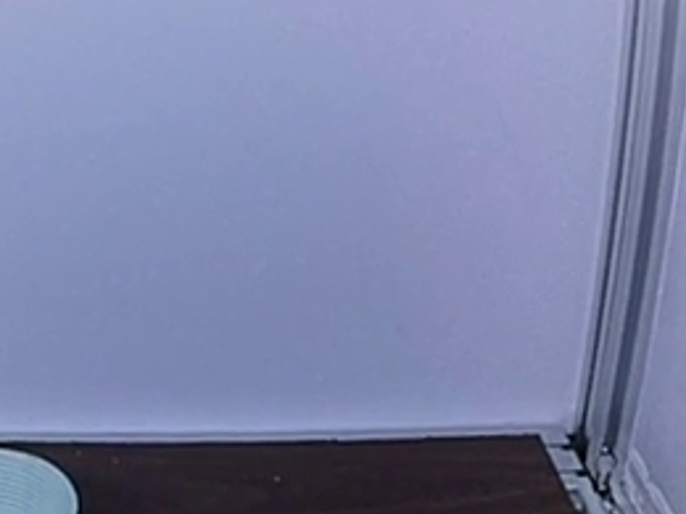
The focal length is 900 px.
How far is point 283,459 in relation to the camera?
0.50 meters

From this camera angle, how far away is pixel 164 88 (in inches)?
18.61

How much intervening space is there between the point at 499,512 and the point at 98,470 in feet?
0.73

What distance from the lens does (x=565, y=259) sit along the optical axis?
52.2 cm

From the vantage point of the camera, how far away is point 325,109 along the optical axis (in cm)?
48.3

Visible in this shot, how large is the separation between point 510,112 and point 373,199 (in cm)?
9.1

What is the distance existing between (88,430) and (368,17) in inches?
11.70

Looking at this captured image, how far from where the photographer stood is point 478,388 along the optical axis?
1.783 feet

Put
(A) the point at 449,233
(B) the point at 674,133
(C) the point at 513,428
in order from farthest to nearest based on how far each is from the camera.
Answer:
1. (C) the point at 513,428
2. (A) the point at 449,233
3. (B) the point at 674,133

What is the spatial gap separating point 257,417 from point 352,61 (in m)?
0.22

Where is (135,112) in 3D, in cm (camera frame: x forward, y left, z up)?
(47.5, 11.2, 8.0)

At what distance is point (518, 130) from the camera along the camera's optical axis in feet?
1.62

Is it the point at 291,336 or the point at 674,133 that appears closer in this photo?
the point at 674,133

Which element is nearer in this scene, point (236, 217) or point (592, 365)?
point (236, 217)

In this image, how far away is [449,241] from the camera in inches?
20.16

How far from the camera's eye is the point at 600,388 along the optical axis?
1.746ft

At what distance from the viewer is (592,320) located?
534 millimetres

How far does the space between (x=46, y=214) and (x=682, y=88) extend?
35.9 centimetres

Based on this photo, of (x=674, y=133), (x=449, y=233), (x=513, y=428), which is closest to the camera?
(x=674, y=133)

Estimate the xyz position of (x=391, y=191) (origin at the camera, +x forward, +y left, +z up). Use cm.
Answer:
(50.0, -2.7, 3.7)

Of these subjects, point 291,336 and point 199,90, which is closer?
point 199,90

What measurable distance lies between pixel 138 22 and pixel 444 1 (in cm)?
16.3

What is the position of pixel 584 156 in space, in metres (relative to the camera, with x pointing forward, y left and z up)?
(0.503, -0.139, 0.059)
